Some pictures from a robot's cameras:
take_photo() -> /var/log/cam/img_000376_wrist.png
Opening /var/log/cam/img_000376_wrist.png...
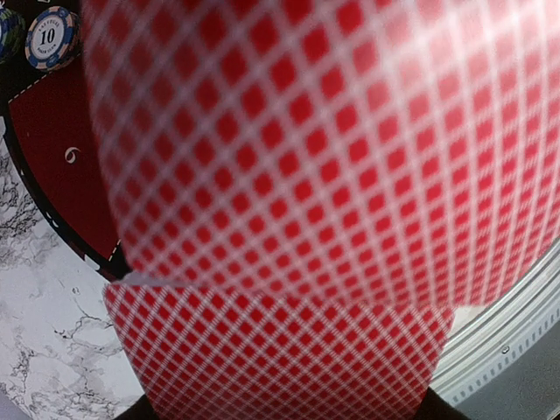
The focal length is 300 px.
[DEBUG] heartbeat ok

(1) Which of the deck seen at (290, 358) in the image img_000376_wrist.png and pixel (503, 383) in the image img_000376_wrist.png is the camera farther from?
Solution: Pixel (503, 383) in the image img_000376_wrist.png.
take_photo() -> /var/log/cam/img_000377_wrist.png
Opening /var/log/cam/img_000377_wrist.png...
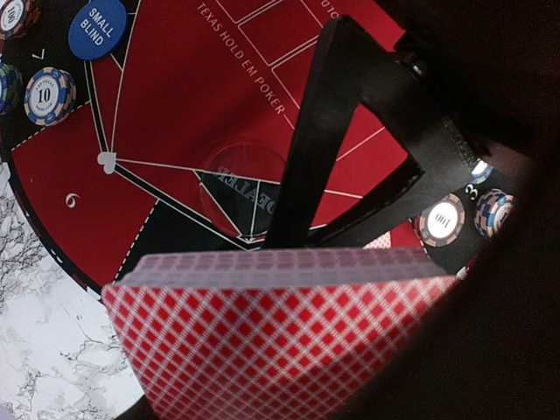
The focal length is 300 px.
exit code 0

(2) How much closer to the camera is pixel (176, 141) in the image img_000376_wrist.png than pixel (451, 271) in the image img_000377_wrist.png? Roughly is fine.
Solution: 183 mm.
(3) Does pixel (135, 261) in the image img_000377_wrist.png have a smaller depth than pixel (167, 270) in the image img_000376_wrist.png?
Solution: No.
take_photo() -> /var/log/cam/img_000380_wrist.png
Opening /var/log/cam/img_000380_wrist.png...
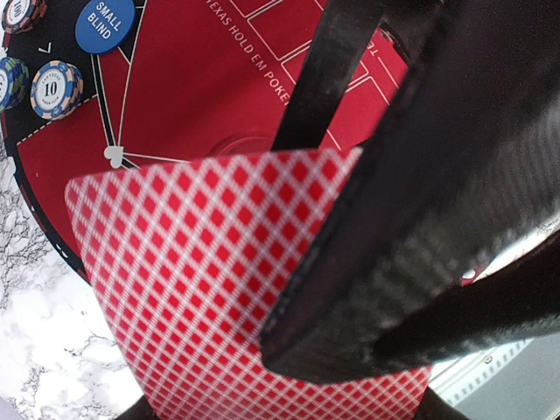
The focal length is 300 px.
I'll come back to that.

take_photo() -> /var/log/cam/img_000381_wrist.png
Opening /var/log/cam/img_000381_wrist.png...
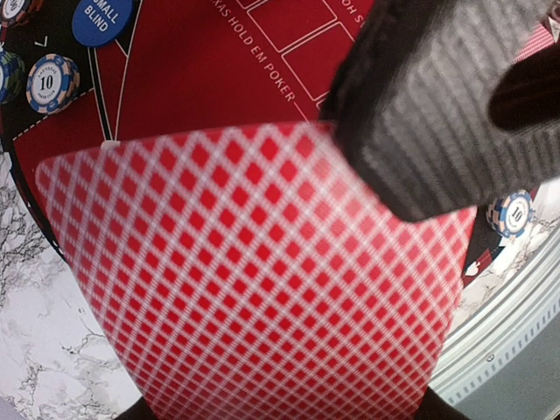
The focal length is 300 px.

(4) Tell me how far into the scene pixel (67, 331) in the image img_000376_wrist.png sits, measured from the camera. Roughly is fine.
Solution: 196 mm.
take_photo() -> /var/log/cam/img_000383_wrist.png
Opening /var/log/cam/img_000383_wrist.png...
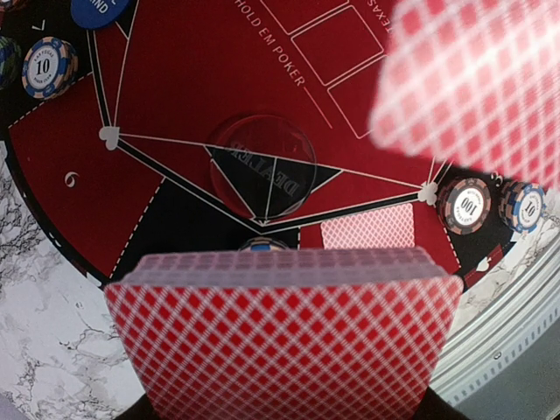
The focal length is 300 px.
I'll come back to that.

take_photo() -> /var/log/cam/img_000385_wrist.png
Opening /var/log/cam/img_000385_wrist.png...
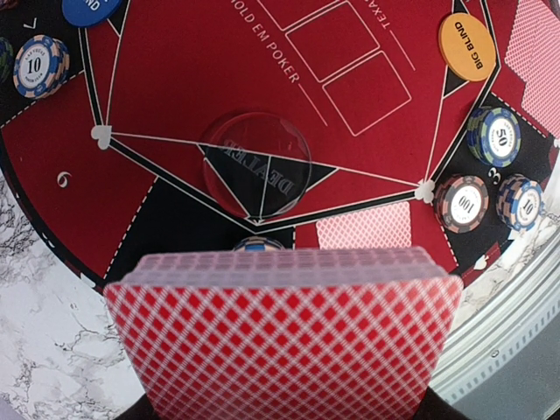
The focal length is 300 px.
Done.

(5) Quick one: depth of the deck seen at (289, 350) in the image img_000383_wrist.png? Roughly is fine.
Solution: 46 mm.
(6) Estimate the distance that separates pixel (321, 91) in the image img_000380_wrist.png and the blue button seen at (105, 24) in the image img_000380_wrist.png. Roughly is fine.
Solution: 180 mm.
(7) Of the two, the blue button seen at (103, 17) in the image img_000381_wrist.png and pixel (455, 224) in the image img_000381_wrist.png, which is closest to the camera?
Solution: Pixel (455, 224) in the image img_000381_wrist.png.
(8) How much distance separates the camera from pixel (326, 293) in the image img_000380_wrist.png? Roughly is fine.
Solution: 30 mm.
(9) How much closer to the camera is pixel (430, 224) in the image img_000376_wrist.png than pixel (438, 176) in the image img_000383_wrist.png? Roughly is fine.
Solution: 143 mm.
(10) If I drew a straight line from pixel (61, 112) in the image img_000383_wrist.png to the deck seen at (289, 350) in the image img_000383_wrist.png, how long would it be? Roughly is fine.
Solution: 204 mm.
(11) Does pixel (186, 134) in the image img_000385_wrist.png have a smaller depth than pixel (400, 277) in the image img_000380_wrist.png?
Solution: No.
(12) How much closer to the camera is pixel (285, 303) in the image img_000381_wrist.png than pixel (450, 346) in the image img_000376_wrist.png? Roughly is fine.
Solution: 181 mm.
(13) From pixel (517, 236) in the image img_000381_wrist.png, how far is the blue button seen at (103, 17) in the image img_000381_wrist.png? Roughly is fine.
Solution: 340 mm.
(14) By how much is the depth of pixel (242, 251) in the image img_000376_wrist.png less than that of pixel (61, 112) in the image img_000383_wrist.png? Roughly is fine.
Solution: 111 mm.
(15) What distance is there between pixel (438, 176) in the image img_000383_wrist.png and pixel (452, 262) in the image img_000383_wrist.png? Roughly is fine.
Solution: 68 mm.
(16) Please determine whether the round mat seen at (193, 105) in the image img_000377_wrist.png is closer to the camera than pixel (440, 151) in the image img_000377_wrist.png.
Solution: No.
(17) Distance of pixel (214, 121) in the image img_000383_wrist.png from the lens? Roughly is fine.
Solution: 161 mm.
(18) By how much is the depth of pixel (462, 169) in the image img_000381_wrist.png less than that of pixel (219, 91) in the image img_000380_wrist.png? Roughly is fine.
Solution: 142 mm.
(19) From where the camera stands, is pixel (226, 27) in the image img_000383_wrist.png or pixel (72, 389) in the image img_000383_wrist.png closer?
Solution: Pixel (226, 27) in the image img_000383_wrist.png.
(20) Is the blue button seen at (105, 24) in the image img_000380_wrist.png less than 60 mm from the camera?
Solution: No.
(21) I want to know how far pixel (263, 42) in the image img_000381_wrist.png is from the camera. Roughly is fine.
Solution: 159 mm.
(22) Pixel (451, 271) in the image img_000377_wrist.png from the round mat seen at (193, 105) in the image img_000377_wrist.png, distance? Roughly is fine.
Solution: 230 mm.
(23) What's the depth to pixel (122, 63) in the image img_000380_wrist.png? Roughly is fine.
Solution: 158 mm.
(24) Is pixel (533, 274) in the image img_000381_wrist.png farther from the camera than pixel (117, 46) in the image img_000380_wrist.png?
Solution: Yes.
